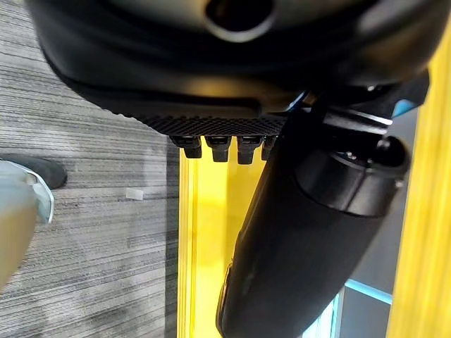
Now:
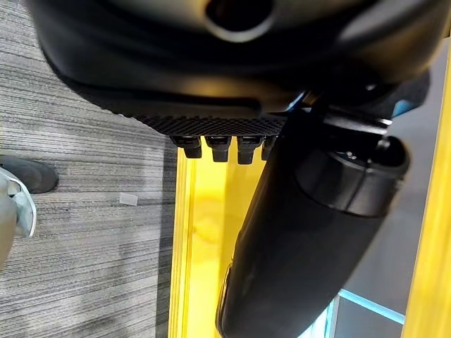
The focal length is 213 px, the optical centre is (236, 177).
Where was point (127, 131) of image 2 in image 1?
[130, 128]
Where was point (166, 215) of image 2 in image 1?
[171, 209]
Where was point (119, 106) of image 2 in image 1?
on the gripper
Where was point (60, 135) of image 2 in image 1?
[67, 133]
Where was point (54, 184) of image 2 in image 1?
[63, 180]
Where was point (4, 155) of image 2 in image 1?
[15, 153]
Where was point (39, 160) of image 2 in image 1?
[48, 158]
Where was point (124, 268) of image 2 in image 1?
[133, 261]
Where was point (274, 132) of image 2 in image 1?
on the gripper
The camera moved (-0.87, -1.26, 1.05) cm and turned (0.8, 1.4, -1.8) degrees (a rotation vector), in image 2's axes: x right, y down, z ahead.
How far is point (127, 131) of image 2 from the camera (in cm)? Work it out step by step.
In image 1: (130, 128)
Lens distortion: small
With the camera's turn undone = (130, 128) rotated by (-0.8, -1.4, 1.8) degrees = (125, 127)
Shift in y = 127 − 131 = -4 px, too small to triangulate
Depth by eye ≈ 53.5 cm
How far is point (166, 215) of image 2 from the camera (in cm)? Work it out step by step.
In image 1: (171, 209)
Lens distortion: small
With the camera's turn undone = (171, 209) rotated by (-0.8, -1.4, 1.8) degrees = (164, 210)
Shift in y = 210 − 215 = -5 px, too small to triangulate
Depth by eye ≈ 61.0 cm
